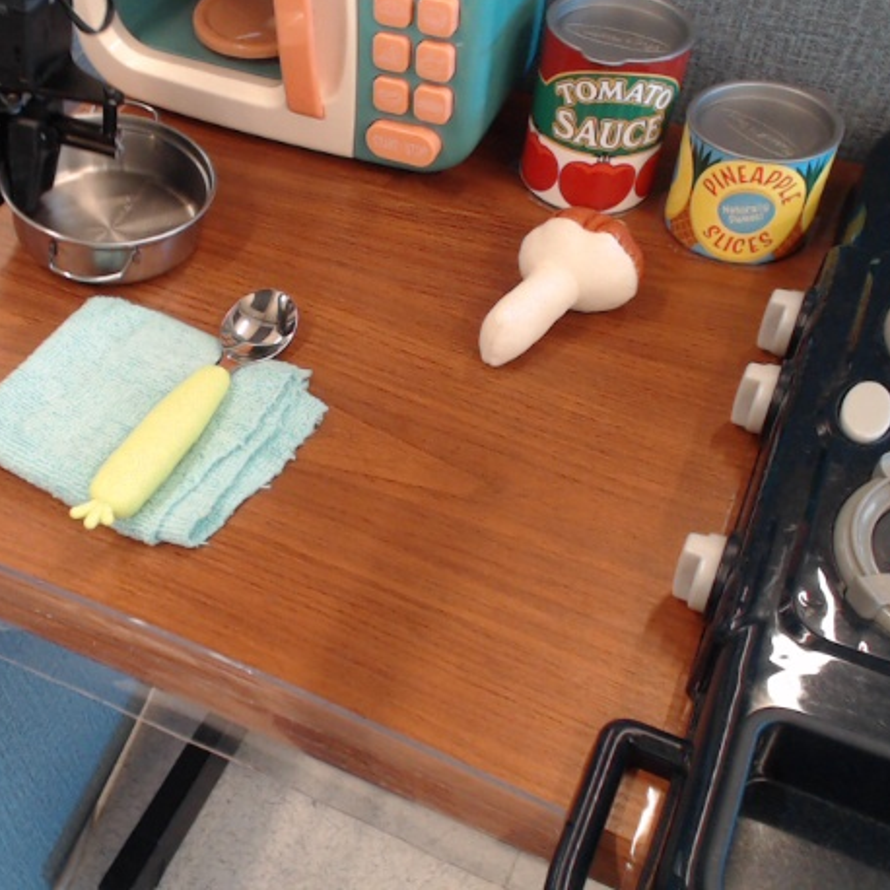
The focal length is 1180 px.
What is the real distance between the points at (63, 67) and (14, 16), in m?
0.04
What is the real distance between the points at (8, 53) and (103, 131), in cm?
5.1
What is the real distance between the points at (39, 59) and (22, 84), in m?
0.01
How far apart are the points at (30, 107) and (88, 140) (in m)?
0.03
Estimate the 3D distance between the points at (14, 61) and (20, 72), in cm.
0.5
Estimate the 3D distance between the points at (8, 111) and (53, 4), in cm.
5.2
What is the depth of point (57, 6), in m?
0.52
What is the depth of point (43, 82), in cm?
52.1
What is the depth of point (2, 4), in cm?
49.3
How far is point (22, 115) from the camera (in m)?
0.53
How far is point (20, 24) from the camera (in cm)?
49.7
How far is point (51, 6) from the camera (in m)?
0.51
